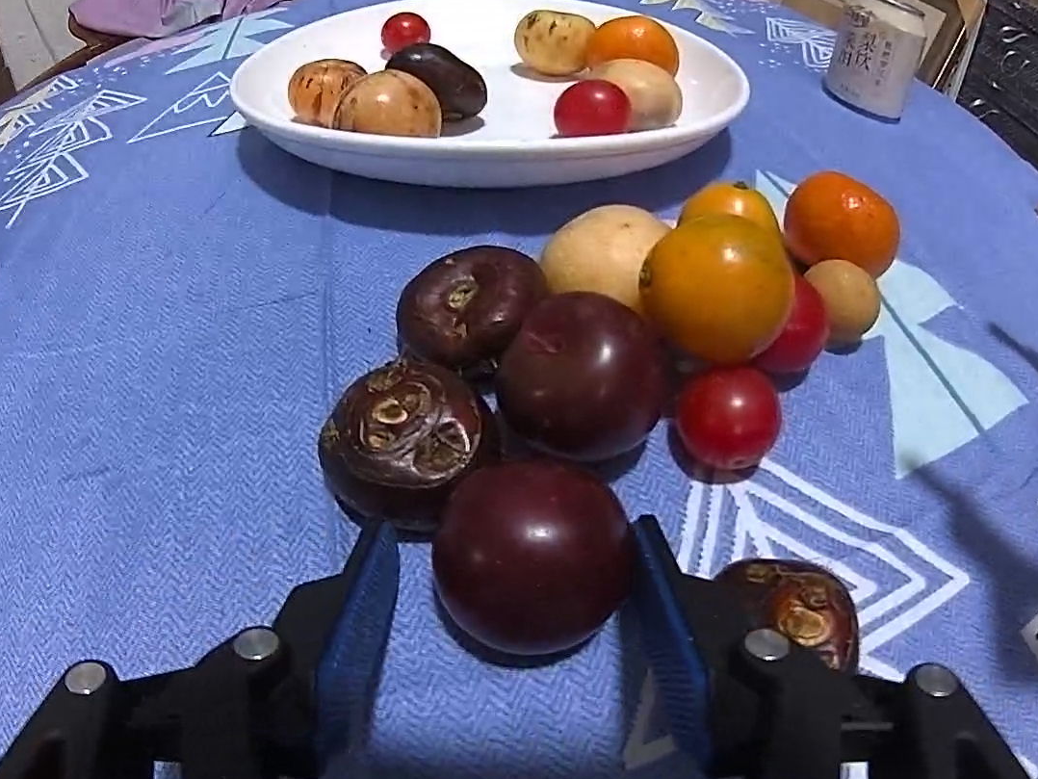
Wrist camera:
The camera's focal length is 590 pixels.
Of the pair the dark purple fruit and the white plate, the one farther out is the white plate.
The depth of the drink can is 29.6cm.
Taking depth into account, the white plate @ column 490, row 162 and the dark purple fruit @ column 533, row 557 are 13.5cm apart.
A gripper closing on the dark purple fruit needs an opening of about 3.7cm.
